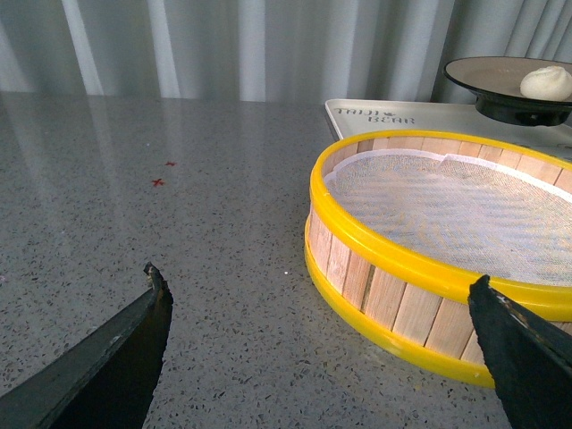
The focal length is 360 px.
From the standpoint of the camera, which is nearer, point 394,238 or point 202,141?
point 394,238

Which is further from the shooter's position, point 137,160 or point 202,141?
point 202,141

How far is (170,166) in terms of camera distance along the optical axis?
15.88 inches

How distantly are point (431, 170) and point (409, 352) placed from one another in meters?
0.204

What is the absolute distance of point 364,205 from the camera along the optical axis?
289mm

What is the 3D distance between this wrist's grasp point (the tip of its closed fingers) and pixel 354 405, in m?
0.106

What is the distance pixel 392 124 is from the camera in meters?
0.582

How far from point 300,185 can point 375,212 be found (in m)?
0.114

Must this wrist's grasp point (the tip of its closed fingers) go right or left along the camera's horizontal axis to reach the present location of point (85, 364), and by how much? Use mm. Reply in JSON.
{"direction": "left", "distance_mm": 47}

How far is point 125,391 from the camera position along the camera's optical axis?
7.6cm

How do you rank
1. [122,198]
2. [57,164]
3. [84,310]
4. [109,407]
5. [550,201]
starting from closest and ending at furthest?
[109,407] < [84,310] < [550,201] < [122,198] < [57,164]

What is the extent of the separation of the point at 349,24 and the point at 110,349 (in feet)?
2.114

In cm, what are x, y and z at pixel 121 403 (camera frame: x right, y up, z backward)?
(-3.5, -3.9, -7.4)

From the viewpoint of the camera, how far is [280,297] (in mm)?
237

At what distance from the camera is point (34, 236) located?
0.283 m

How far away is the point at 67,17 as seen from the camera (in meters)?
0.583

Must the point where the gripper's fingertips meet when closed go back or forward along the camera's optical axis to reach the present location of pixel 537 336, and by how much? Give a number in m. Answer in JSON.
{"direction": "back", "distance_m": 0.025}

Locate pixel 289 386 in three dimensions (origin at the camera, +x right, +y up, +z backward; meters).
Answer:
(0.002, -0.086, -0.183)

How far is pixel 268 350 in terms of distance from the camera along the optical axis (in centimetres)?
20.1

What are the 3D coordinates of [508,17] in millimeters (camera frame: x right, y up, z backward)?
(368, 336, -585)

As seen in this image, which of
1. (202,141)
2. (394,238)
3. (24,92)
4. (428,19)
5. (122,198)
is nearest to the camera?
(394,238)

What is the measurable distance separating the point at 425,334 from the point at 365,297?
0.120 ft

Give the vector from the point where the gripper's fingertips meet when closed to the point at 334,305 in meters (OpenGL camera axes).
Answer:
(0.022, -0.032, -0.121)

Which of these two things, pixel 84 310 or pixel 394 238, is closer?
pixel 84 310

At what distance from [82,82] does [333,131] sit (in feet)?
1.602

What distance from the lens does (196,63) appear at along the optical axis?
63.8 centimetres

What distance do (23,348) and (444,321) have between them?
0.740 feet
